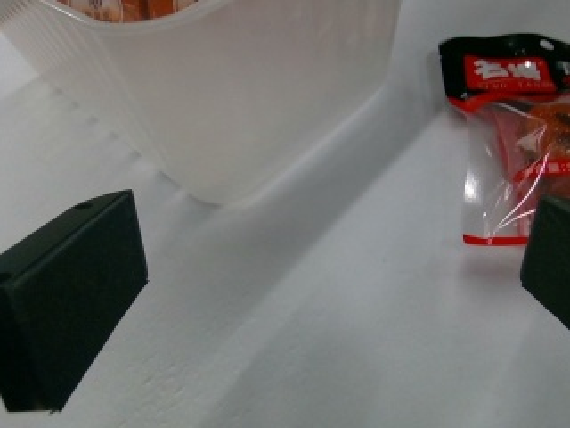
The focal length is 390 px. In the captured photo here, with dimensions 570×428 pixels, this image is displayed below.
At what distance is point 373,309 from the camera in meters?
0.144

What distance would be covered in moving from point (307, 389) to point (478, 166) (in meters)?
0.125

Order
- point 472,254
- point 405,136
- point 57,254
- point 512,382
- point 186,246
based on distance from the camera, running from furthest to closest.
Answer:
point 405,136, point 186,246, point 472,254, point 512,382, point 57,254

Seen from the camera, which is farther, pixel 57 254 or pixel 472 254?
pixel 472 254

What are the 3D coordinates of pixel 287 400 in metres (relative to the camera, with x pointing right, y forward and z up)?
(0.001, 0.130, -0.063)

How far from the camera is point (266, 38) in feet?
0.415

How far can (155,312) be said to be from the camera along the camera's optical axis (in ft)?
0.512

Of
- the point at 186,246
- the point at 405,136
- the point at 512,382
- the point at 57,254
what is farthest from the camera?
the point at 405,136

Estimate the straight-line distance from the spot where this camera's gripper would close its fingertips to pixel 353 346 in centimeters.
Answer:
4.9

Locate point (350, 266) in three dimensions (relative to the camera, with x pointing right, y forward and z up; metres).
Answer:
(0.027, 0.156, -0.021)

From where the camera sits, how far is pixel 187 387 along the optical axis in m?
0.138

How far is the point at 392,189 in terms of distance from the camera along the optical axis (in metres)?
0.176

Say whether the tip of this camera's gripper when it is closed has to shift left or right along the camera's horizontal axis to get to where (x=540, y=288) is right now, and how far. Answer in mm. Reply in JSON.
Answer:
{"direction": "right", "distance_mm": 41}

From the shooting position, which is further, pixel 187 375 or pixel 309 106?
pixel 309 106

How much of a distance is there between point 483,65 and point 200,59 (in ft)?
0.530

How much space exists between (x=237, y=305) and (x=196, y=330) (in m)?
0.018

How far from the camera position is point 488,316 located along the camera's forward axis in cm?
13.6

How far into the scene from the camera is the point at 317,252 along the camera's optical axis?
16.2 cm

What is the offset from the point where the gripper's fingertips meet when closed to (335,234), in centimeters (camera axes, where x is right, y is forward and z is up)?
(0.6, 5.5, -0.2)

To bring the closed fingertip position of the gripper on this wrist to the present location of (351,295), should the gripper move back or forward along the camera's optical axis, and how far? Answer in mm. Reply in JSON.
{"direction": "forward", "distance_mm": 37}

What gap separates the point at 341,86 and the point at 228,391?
137mm

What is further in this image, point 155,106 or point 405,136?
point 405,136

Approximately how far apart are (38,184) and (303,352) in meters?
0.169

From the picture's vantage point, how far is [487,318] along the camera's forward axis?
13.6 cm

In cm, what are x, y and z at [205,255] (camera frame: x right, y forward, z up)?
(-3.4, 16.9, -1.8)

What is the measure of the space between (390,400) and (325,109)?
0.126m

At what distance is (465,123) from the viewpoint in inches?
7.64
